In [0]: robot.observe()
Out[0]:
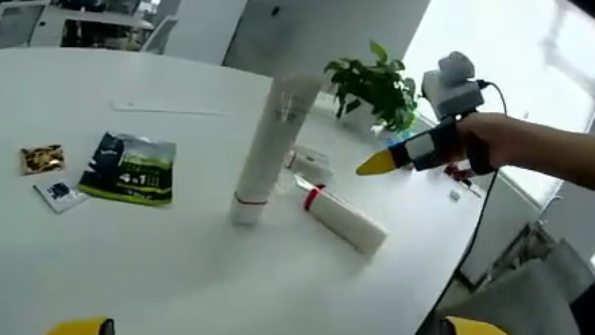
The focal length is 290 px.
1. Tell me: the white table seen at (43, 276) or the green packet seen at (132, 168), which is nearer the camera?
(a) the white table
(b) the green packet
a
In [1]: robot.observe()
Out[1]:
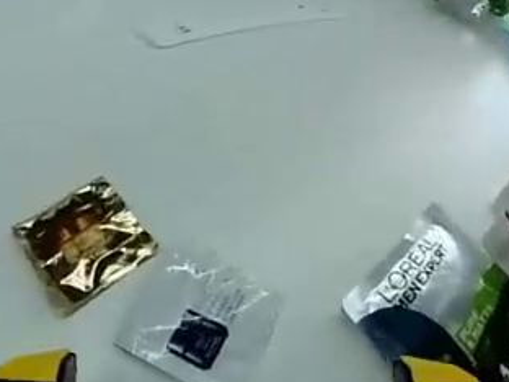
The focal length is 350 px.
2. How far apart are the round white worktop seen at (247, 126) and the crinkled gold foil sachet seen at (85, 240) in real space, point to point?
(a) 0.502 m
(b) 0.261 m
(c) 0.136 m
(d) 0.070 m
c
